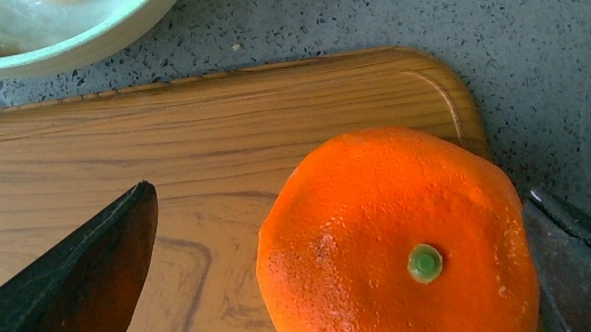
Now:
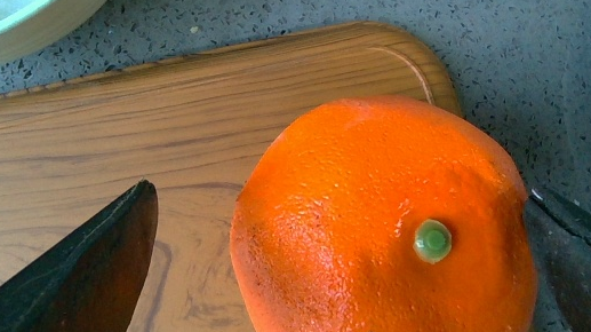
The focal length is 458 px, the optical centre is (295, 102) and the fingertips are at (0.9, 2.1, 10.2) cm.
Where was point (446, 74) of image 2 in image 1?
[471, 100]
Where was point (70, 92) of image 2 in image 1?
[122, 100]
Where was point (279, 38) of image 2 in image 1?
[315, 59]
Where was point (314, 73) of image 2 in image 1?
[349, 94]
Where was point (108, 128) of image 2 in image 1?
[156, 136]
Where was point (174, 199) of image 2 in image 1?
[215, 205]
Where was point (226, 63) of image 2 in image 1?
[267, 80]
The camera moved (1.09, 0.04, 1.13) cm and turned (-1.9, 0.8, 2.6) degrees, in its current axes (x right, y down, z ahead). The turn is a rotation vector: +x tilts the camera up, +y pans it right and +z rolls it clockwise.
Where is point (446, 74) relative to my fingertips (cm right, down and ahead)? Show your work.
Same point in image 1: (471, 100)
Lens distortion: small
With the camera's turn undone = (471, 100) rotated by (1.9, -0.8, -2.6) degrees = (463, 77)
Shift in x = 463 - 446 = 17 px
Pixels from centre = 463 - 295 = 168 px
Depth = (focal length * move right - pixels from centre * move ahead) / shift = (458 * 1.09 - 168 * 1.13) / 17 = (499.22 - 189.84) / 17 = 309.38 / 17 = 18.2 cm
Right of the camera = (x - centre x) * depth / focal length = (446 - 295) * 18.2 / 458 = 6.0 cm
Down from the camera = (y - centre y) * depth / focal length = (74 - 102) * 18.2 / 458 = -1.1 cm
Offset = (right, down, depth) - fingertips = (6.0, -1.1, 18.2) - (0.9, 2.1, 10.2) = (5.1, -3.2, 8.0) cm
Would the fingertips close on that exact spot? no
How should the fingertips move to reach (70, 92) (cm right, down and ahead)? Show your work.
Same point in image 1: (122, 100)
Lens distortion: small
With the camera's turn undone = (122, 100) rotated by (1.9, -0.8, -2.6) degrees = (114, 93)
Shift in x = 114 - 70 = 44 px
Pixels from centre = 114 - 295 = -181 px
Depth = (focal length * move right - pixels from centre * move ahead) / shift = (458 * 1.09 - (-181) * 1.13) / 44 = (499.22 - (-204.53)) / 44 = 703.75 / 44 = 16.0 cm
Right of the camera = (x - centre x) * depth / focal length = (70 - 295) * 16.0 / 458 = -7.9 cm
Down from the camera = (y - centre y) * depth / focal length = (92 - 102) * 16.0 / 458 = -0.3 cm
Offset = (right, down, depth) - fingertips = (-7.9, -0.3, 16.0) - (0.9, 2.1, 10.2) = (-8.8, -2.4, 5.8) cm
Would the fingertips close on that exact spot? no
